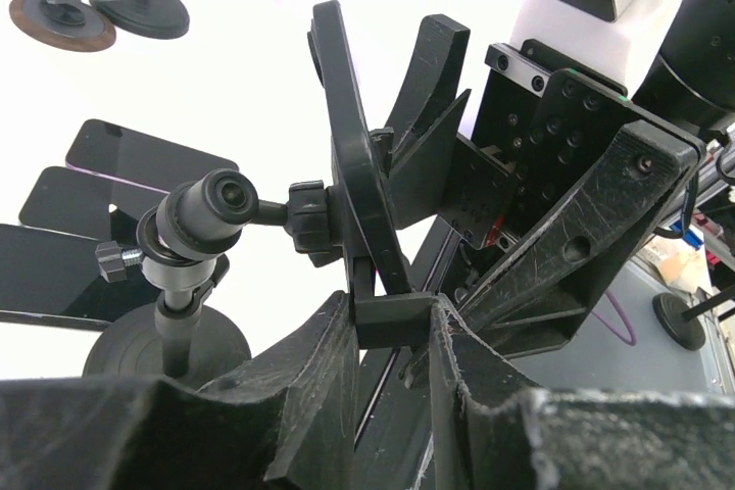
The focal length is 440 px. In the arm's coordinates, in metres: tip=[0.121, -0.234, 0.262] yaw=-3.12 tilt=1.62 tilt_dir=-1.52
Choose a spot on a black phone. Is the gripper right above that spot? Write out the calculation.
Black phone: pixel (115, 152)
Spot straight below the gripper: (231, 481)
Error right in the picture ≈ -0.184 m
Error up in the picture ≈ 0.263 m
Picture right, in the arm's axes = (cos(yaw), sin(yaw)) = (cos(-3.12), sin(-3.12)) = (-1.000, -0.022)
Picture up, in the arm's axes = (-sin(yaw), cos(yaw)) = (0.022, -1.000)
Move = error right × picture right + error up × picture up = -0.184 × (-1.000, -0.022) + 0.263 × (0.022, -1.000) = (0.190, -0.259) m
Goal = tip + move = (0.121, -0.234) + (0.190, -0.259) = (0.311, -0.493) m
Length of the move = √(0.190² + (-0.259)²) = 0.321 m
Lined up (within 0.02 m)? 0.321 ≥ 0.02, so no
